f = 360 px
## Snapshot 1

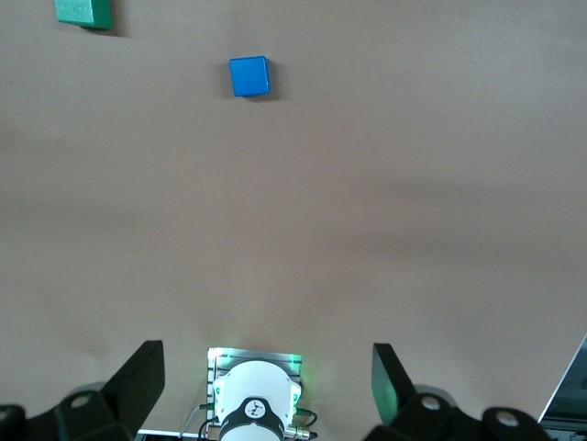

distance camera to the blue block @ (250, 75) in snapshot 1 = 492 mm
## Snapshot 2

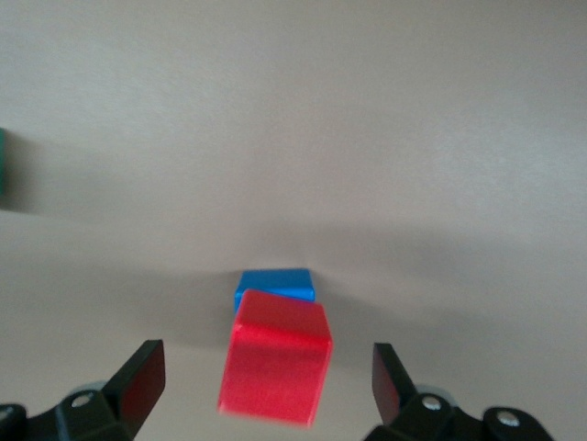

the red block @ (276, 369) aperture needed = 49 mm
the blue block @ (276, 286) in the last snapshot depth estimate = 227 mm
